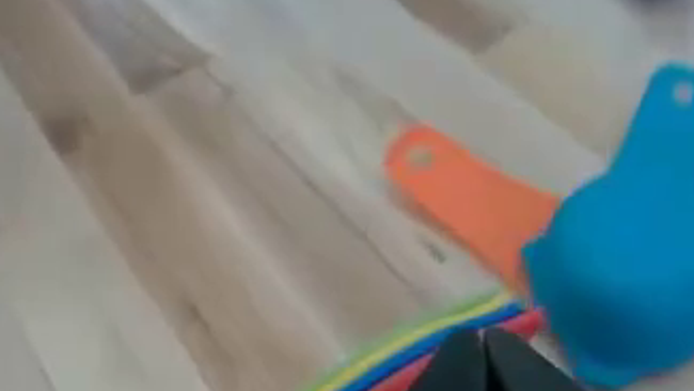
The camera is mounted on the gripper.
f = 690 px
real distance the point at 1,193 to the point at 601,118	10.5 inches.
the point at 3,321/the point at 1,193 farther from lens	The point at 1,193.
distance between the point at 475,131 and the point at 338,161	2.5 inches.
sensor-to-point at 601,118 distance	12.2 inches.
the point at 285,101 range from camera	13.3 inches.
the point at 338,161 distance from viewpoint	12.2 inches.
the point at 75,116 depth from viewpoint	13.6 inches.
